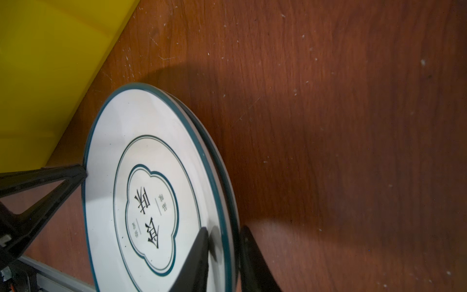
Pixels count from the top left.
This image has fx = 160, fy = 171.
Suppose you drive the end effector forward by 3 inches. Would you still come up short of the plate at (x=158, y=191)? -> no
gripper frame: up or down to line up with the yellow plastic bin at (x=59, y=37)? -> up
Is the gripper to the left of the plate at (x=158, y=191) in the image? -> no
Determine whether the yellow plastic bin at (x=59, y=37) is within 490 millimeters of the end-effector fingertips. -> yes
